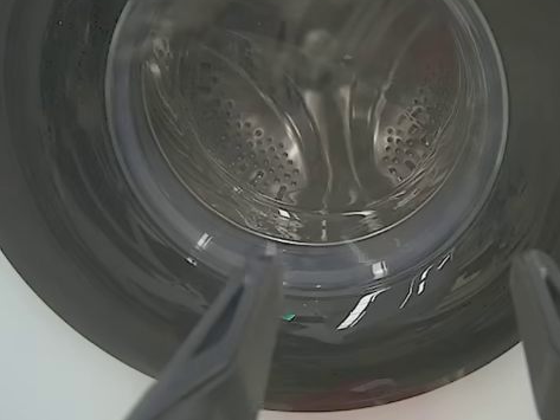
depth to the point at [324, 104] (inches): 19
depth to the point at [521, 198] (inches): 17
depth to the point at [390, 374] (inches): 19
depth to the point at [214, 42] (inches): 19
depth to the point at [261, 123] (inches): 20
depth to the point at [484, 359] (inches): 19
